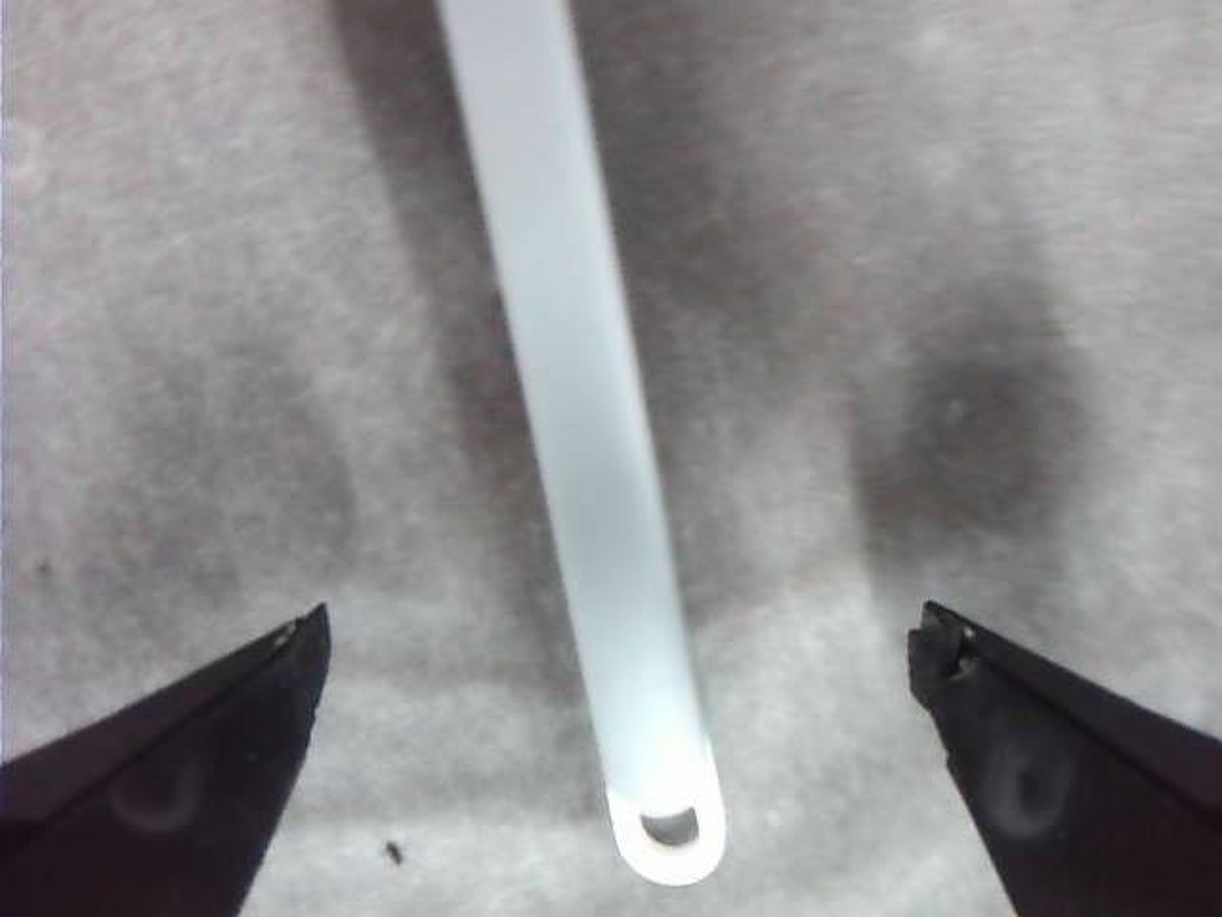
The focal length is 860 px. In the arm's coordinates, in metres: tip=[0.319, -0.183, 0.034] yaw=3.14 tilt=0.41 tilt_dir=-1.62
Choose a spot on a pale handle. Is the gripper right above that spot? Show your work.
Pale handle: at (583, 440)
Spot straight below the gripper: (624, 622)
Gap right in the picture ≈ -0.006 m
Gap up in the picture ≈ 0.030 m
Picture right, in the arm's axes = (cos(yaw), sin(yaw)) = (cos(3.14), sin(3.14)) = (-1.000, 0.002)
Picture up, in the arm's axes = (-sin(yaw), cos(yaw)) = (-0.002, -1.000)
Move = gap right × picture right + gap up × picture up = -0.006 × (-1.000, 0.002) + 0.030 × (-0.002, -1.000) = (0.006, -0.030) m
Goal = tip + move = (0.319, -0.183) + (0.006, -0.030) = (0.325, -0.213) m
Distance to move = √(0.006² + (-0.030)²) = 0.031 m
Lined up (within 0.02 m)? 0.031 ≥ 0.02, so no
